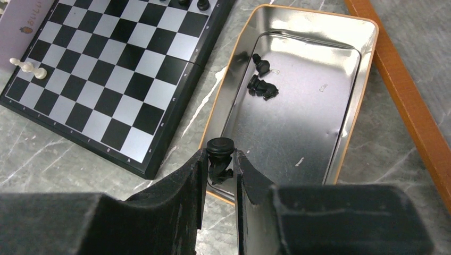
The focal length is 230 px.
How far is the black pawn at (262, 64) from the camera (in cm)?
27.4
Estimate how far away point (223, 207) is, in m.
0.240
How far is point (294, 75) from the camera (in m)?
0.253
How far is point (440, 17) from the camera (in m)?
0.234
